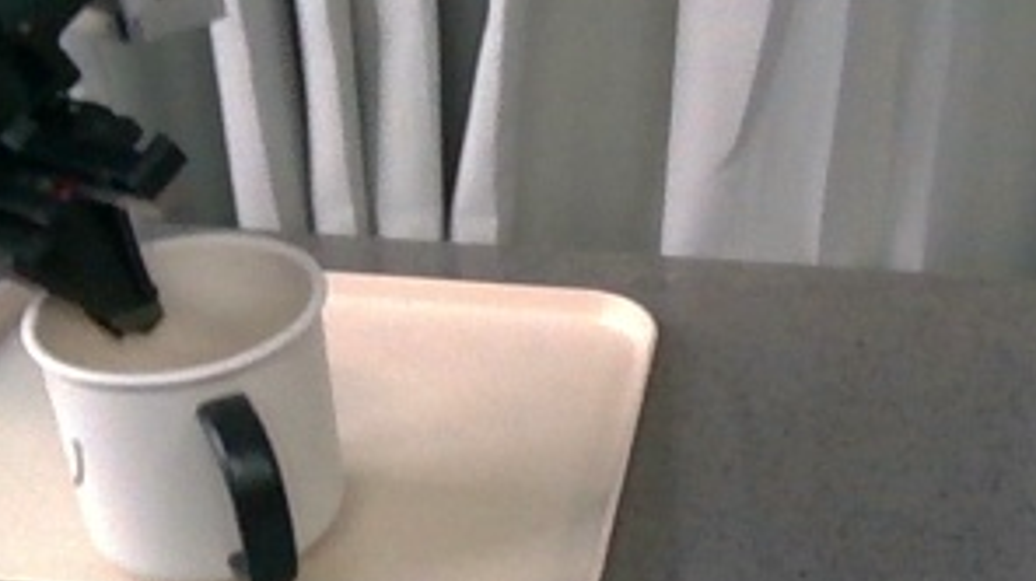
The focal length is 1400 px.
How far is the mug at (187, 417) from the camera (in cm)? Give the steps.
Real size ≈ 8.5 cm
Edges: (59, 430), (331, 404)
Size in pixels = √((331 − 59)² + (430 − 404)²) = 273 px
Distance from the camera = focal length × real size / size in pixels = 1400 × 8.5 / 273 = 43.6 cm
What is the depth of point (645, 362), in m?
0.585
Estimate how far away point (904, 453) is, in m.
0.541
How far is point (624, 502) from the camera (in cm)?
51.5
